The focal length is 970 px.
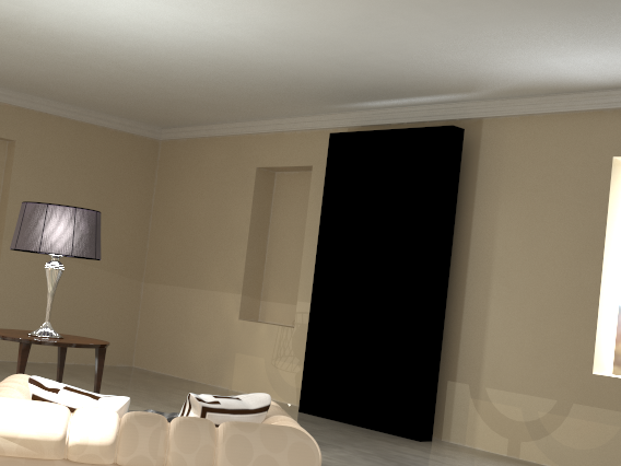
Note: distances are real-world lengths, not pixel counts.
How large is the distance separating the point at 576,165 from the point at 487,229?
2.49 feet

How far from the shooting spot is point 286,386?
7.83 m

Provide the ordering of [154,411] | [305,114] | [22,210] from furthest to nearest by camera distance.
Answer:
1. [305,114]
2. [22,210]
3. [154,411]

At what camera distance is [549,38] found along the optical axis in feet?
17.0

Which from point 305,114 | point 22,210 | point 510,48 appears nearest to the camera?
point 22,210

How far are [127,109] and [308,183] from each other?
1.83 meters

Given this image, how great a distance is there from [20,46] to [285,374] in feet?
10.8

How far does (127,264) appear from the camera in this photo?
366 inches

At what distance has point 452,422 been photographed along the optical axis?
6.66 meters

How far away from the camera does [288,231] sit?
27.5 feet

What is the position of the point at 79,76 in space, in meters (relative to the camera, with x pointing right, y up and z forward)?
(-1.79, 1.22, 7.43)

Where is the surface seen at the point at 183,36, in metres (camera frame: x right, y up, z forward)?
(-0.78, 1.20, 5.91)

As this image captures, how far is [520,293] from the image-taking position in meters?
6.41

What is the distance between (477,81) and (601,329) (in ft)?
5.69

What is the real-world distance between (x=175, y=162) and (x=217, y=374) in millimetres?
2157

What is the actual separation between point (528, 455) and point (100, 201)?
4726mm

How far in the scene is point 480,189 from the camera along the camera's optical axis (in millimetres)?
6741

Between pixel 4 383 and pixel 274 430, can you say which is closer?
pixel 274 430

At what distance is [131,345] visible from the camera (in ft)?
30.7

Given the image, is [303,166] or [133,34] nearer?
[133,34]

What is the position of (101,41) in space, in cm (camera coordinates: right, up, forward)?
(-136, 125, 624)

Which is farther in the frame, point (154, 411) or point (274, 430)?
point (154, 411)

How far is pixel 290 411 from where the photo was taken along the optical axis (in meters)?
7.29
